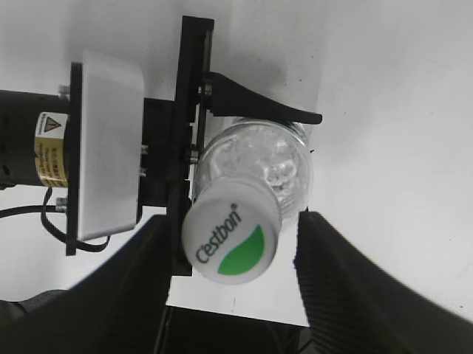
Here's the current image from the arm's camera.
With respect to the gripper tips, the lateral displacement of the white cap @ (231, 241) is 1 mm left.
